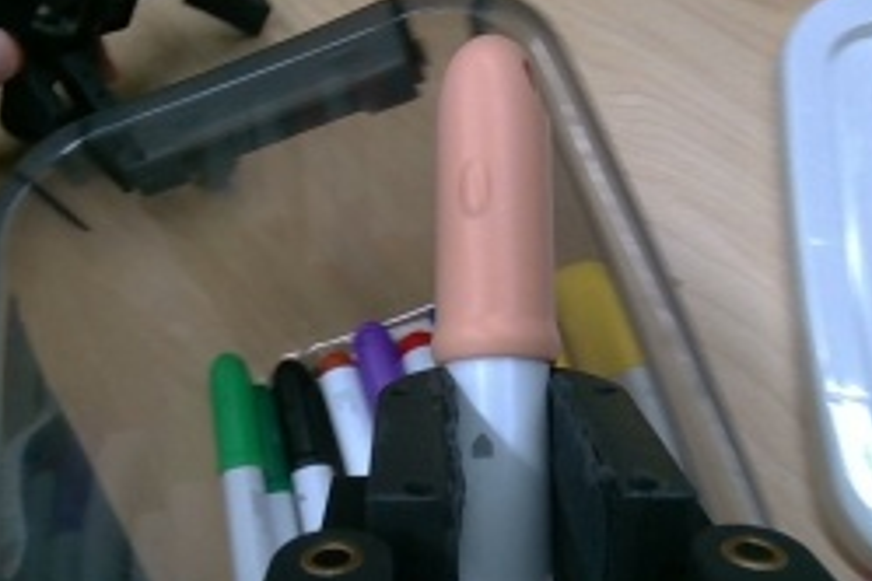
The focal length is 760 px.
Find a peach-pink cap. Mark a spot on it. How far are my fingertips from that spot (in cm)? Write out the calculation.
Where the fingertips would meet: at (493, 422), depth ≈ 11.2 cm
Peach-pink cap: at (492, 253), depth ≈ 9.4 cm
Forward = object depth - fingertip depth = 9.4 - 11.2 = -1.8 cm
Right of the fingertips ≈ -0.2 cm
Down from the fingertips ≈ -2.2 cm
Total distance = √(forward² + right² + down²) = √((-1.8)² + (-0.2)² + (-2.2)²) = 2.8 cm
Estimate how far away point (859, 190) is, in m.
0.277
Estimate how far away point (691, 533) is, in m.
0.071
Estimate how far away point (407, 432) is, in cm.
8.3
